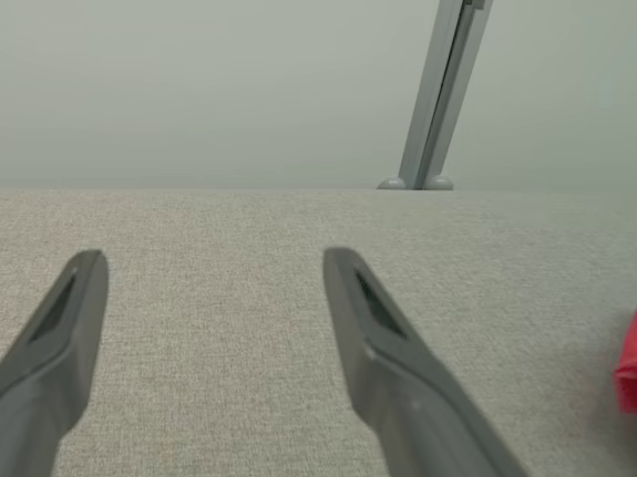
Estimate, in the real 3D scene, the distance from pixel (x=563, y=58) to pixel (x=596, y=395).
Answer:
~58.9 centimetres
please estimate depth for pixel (x=195, y=3)
Answer:
~61.3 centimetres
Checking: how far is pixel (x=380, y=224) from my camera right now?
Answer:
~41.4 centimetres
Which has more distance from the camera: pixel (x=317, y=220) or pixel (x=233, y=365)?
Answer:
pixel (x=317, y=220)
